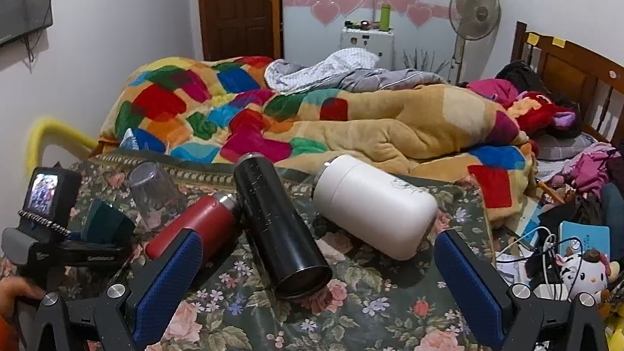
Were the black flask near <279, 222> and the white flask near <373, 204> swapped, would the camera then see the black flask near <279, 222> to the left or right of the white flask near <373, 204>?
right
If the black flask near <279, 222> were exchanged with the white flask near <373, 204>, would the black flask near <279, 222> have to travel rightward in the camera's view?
yes
